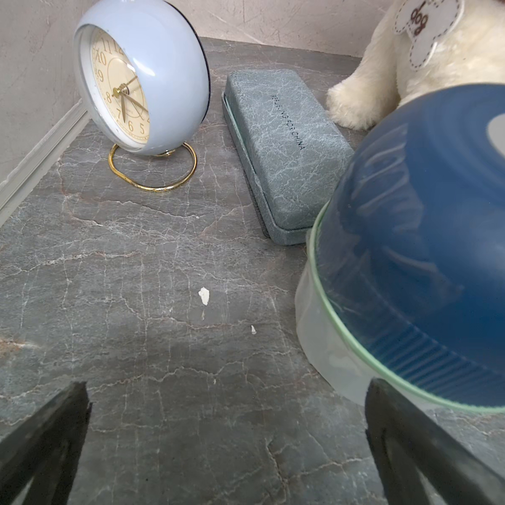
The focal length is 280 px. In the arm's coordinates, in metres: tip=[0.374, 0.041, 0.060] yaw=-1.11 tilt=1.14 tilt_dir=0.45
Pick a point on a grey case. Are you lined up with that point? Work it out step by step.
Grey case: pixel (286, 149)
Going straight down, the gripper lands at: (223, 423)
Error right in the image ≈ 0.043 m
Error up in the image ≈ 0.149 m
Image right, in the arm's axes = (cos(yaw), sin(yaw)) = (cos(-1.11), sin(-1.11)) = (0.445, -0.896)
Image up, in the arm's axes = (-sin(yaw), cos(yaw)) = (0.896, 0.445)
Move = error right * image right + error up * image up = 0.043 * (0.445, -0.896) + 0.149 * (0.896, 0.445) = (0.153, 0.028) m
Target = tip + move = (0.374, 0.041) + (0.153, 0.028) = (0.527, 0.069) m
Length of the move = sqrt(0.153^2 + 0.028^2) = 0.156 m
Lined up (within 0.02 m)? 0.156 >= 0.02, so no
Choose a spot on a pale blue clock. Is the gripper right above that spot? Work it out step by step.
Pale blue clock: pixel (142, 82)
Going straight down, the gripper lands at: (223, 423)
Error right in the image ≈ -0.049 m
Error up in the image ≈ 0.151 m
Image right, in the arm's axes = (cos(yaw), sin(yaw)) = (cos(-1.11), sin(-1.11)) = (0.445, -0.896)
Image up, in the arm's axes = (-sin(yaw), cos(yaw)) = (0.896, 0.445)
Move = error right * image right + error up * image up = -0.049 * (0.445, -0.896) + 0.151 * (0.896, 0.445) = (0.113, 0.111) m
Target = tip + move = (0.374, 0.041) + (0.113, 0.111) = (0.487, 0.152) m
Length of the move = sqrt(0.113^2 + 0.111^2) = 0.158 m
Lined up (within 0.02 m)? 0.158 >= 0.02, so no
